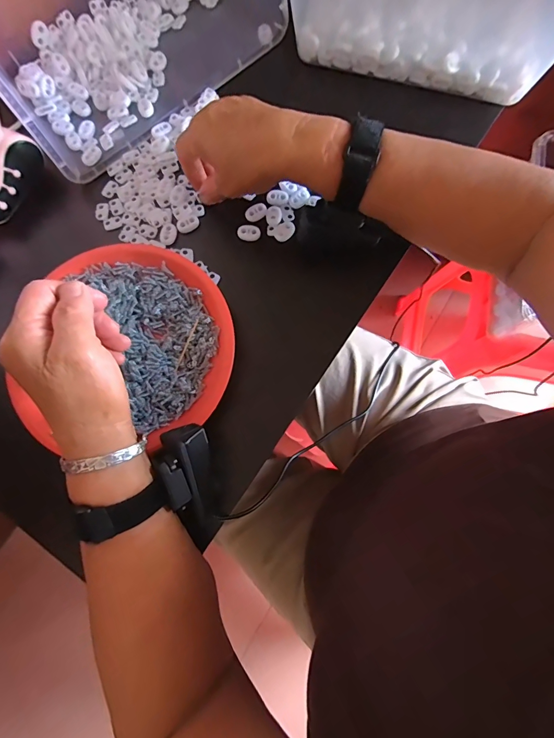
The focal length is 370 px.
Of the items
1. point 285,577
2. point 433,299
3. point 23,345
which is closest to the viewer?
point 23,345

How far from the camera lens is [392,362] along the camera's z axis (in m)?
0.486

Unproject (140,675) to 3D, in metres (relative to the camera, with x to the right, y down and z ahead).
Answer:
(-0.088, 0.196, 0.236)

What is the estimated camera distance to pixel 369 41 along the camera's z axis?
376 millimetres

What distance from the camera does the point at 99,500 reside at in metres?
0.231

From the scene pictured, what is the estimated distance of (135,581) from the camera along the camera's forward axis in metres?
0.241

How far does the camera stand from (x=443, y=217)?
11.49 inches

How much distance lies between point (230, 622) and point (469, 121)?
1.035 meters

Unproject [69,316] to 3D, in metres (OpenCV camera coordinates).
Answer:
(-0.124, -0.031, 0.221)

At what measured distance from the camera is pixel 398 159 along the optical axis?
0.917 ft

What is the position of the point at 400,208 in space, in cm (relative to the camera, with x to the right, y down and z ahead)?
(10.1, -13.0, 30.0)

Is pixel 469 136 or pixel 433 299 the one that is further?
pixel 433 299

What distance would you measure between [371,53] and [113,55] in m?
0.274

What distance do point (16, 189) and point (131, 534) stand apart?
35.1 centimetres

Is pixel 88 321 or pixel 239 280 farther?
pixel 239 280

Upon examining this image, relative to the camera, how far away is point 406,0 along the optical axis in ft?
1.278

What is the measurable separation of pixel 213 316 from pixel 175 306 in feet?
0.129

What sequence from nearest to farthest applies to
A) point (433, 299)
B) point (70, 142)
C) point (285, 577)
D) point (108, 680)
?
point (108, 680), point (70, 142), point (285, 577), point (433, 299)

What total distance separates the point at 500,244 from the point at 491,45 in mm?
263

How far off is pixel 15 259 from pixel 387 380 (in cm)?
45.5

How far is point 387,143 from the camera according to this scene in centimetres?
28.1

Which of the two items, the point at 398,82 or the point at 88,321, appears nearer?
the point at 88,321

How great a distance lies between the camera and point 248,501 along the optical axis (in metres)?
0.516
